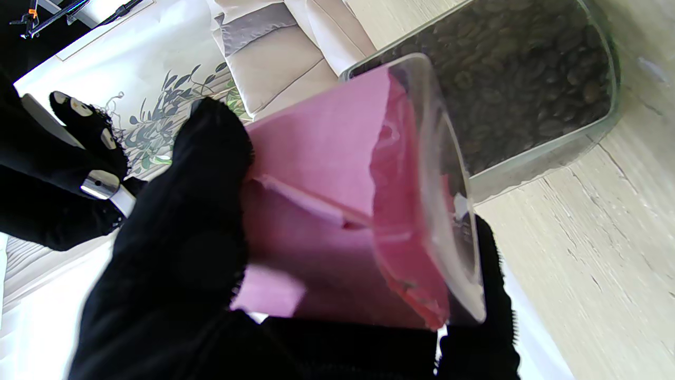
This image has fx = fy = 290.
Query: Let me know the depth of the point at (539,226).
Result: 29.6 centimetres.
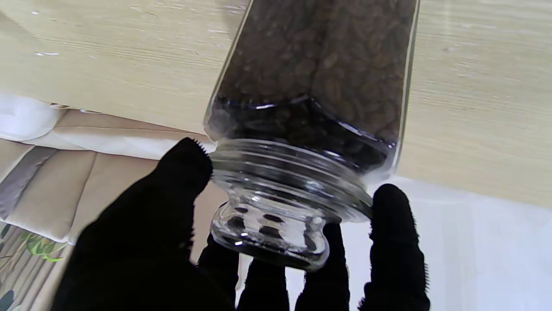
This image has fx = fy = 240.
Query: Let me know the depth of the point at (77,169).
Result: 56.9 centimetres.
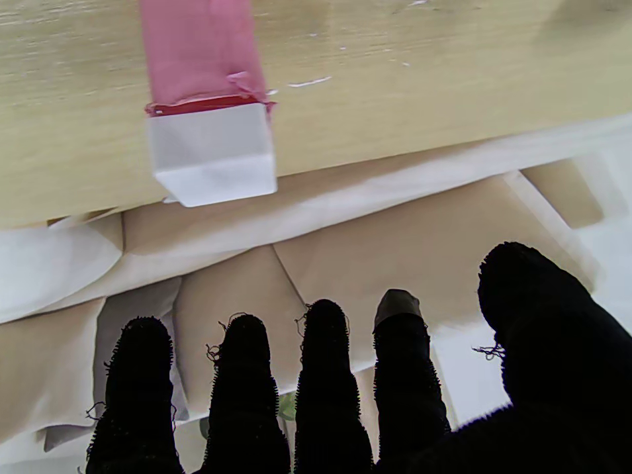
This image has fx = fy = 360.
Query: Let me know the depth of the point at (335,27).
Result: 28.5 centimetres.
